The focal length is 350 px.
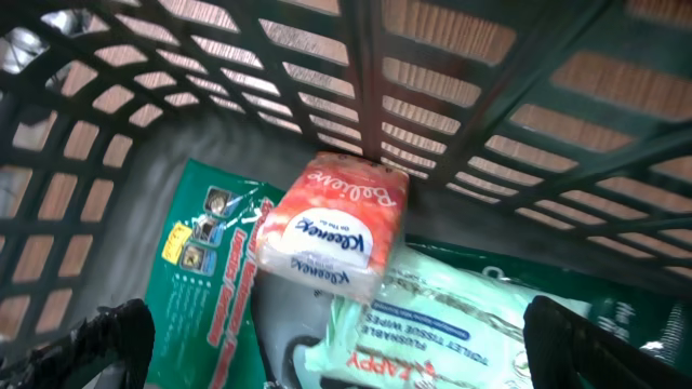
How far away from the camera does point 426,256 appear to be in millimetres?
173

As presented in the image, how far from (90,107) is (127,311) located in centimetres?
13.9

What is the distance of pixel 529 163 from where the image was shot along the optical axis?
0.116m

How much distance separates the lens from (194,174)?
0.672 feet

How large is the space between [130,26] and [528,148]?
0.150 meters

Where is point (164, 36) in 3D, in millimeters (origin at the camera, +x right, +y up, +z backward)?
(-69, 61, -133)

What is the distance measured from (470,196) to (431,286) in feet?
0.165

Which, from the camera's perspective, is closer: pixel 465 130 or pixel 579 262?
pixel 465 130

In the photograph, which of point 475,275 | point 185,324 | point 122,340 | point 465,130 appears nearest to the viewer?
point 122,340

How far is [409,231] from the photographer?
0.195 m

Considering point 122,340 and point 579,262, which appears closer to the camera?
point 122,340

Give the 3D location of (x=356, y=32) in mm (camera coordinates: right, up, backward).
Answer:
(2, 39, -83)

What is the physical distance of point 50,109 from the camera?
16.2 cm

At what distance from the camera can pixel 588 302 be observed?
17.2cm

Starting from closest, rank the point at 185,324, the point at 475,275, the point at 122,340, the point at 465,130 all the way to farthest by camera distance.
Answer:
the point at 122,340 → the point at 465,130 → the point at 475,275 → the point at 185,324

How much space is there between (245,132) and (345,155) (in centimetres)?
6.9

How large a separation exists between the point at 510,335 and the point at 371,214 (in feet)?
0.278

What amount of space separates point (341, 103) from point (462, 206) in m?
0.098

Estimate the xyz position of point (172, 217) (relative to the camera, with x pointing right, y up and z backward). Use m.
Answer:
(-0.102, -0.013, -0.204)

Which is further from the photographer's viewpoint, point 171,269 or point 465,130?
point 171,269

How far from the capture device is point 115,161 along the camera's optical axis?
204mm

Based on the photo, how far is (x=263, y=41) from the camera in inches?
4.20

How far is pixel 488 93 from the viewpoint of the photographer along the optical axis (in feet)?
0.282
